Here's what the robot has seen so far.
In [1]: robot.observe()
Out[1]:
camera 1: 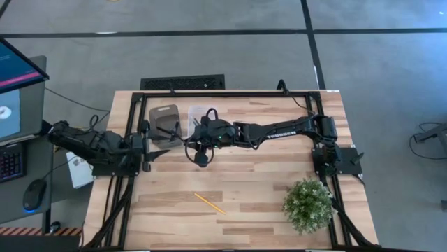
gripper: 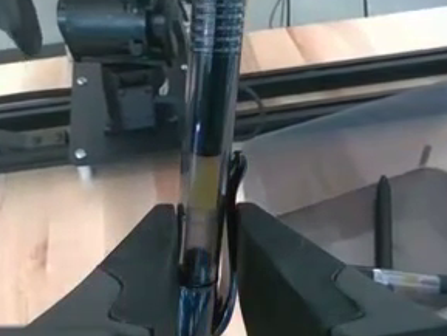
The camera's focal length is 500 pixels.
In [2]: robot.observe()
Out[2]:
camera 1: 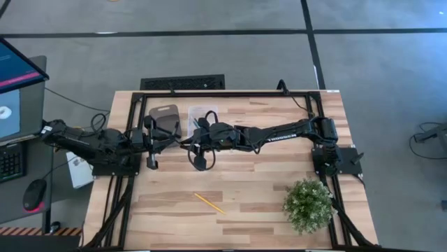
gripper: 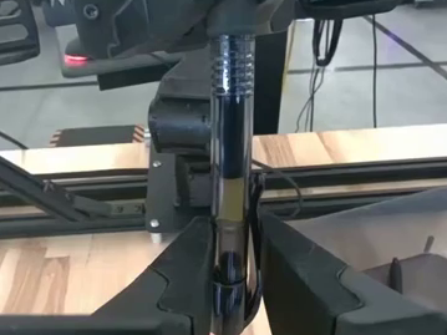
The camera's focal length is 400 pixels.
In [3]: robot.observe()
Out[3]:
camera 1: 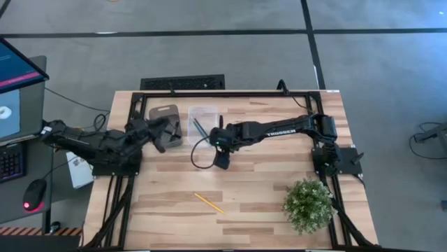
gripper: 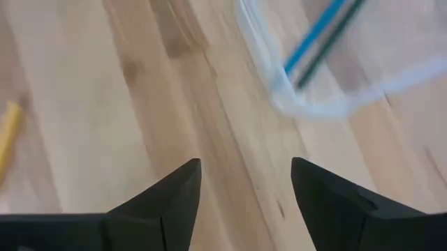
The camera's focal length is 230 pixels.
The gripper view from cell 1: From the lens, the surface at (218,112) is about 97 millimetres away.
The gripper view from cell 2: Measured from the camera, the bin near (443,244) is 420 millimetres away.
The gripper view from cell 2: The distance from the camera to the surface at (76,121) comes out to 2518 millimetres.
